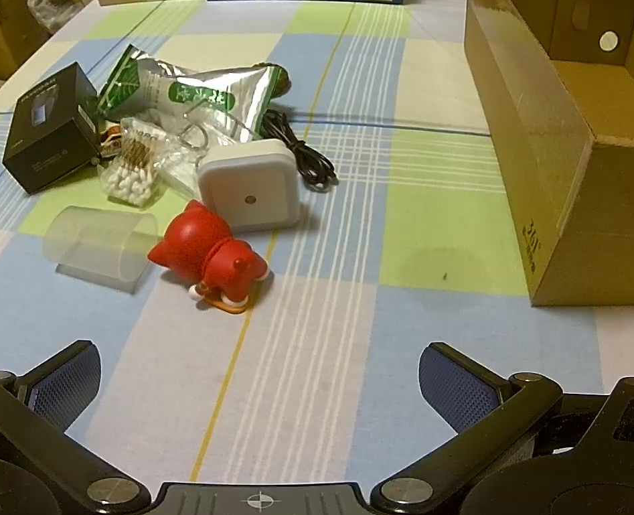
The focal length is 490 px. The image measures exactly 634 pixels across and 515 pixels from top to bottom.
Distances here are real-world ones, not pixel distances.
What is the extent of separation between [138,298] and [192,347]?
0.186ft

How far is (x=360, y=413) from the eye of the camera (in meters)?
0.262

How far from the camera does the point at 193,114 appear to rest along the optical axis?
40.5 cm

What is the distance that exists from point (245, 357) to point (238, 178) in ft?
0.370

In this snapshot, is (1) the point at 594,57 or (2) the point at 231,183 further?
(1) the point at 594,57

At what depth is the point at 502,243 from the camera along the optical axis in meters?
0.336

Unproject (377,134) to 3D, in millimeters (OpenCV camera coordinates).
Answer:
(54, -105, 421)

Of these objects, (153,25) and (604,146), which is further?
(153,25)

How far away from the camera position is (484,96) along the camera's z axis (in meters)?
0.419

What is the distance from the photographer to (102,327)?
302mm

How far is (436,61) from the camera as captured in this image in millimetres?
494

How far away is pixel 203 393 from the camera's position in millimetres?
273

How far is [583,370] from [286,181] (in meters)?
0.223

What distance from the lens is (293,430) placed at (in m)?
0.257

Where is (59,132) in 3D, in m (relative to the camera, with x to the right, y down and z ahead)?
(-0.210, -0.102, 0.364)

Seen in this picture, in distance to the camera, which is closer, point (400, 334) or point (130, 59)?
point (400, 334)

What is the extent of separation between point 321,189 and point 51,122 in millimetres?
236

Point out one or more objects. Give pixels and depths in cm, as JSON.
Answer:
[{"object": "white cube", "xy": [251, 191], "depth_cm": 32.5}]
